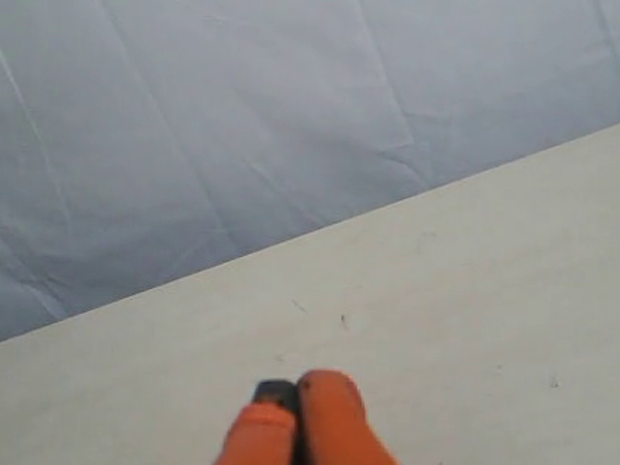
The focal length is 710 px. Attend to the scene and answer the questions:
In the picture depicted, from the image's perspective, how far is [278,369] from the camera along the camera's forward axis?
51.3 centimetres

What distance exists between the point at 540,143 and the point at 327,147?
20.6 centimetres

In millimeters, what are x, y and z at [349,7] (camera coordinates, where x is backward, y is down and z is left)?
(-644, -200, -35)

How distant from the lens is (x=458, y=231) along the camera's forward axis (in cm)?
58.3

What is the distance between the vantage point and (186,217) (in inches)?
30.28

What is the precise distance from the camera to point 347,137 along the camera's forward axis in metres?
0.709

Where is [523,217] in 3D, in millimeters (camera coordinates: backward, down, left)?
(-563, -12, -166)

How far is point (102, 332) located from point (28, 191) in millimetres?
188

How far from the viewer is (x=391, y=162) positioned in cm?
72.1

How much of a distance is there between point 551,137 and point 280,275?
0.295 meters

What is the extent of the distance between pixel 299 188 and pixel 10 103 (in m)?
0.300

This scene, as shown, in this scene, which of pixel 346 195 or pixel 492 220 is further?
pixel 346 195

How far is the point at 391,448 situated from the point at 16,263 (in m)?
0.566

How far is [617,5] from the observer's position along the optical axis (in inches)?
25.01

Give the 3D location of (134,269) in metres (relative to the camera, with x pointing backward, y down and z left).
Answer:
(-0.811, 0.042, 0.200)

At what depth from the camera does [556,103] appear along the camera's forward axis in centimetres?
68.3

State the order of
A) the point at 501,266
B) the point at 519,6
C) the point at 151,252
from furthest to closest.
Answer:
the point at 151,252 > the point at 519,6 > the point at 501,266

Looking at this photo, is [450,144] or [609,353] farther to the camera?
[450,144]

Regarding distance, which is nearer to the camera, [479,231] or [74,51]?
[479,231]

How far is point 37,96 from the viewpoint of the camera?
0.704m

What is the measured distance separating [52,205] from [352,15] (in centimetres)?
37.7

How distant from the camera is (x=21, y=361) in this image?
27.68 inches

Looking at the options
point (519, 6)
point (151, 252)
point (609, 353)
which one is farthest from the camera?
point (151, 252)
